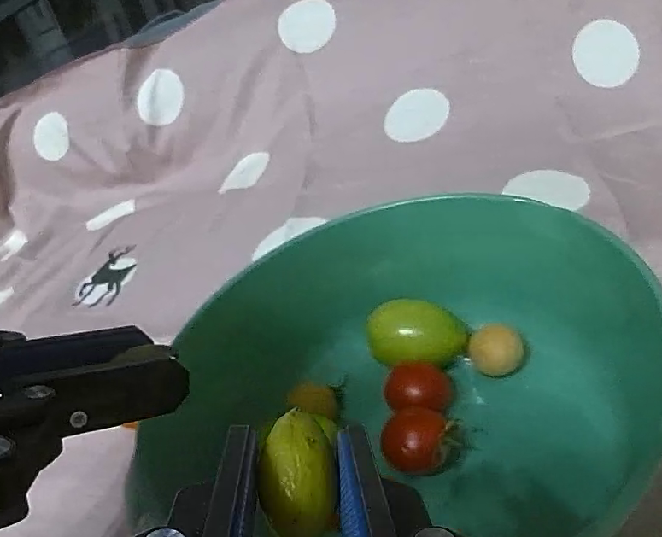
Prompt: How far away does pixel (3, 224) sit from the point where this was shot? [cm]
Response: 68.6 cm.

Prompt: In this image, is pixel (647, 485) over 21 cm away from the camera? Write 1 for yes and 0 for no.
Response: 0

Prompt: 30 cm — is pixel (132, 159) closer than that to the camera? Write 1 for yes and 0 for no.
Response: 0

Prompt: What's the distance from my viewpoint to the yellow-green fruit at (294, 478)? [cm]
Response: 10.4 cm.

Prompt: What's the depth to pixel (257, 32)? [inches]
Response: 22.9 in.

